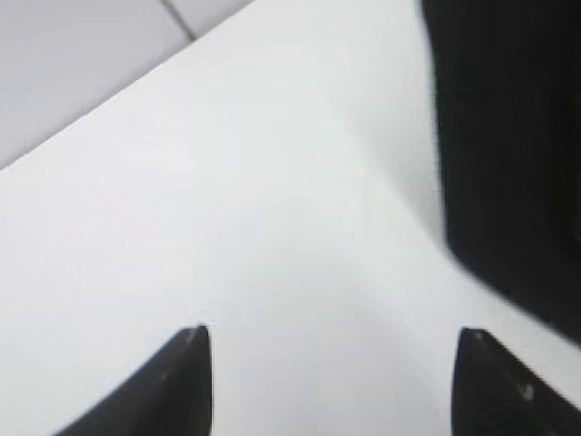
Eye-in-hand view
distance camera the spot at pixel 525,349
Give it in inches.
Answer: 10.5 in.
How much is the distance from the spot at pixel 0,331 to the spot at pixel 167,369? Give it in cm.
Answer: 36.3 cm.
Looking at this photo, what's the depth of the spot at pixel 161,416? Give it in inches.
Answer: 3.6 in.
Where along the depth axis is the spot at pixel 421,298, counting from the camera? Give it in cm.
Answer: 29.7 cm.
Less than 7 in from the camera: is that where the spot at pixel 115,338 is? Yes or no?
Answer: No.
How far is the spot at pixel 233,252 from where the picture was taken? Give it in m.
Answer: 0.363 m.
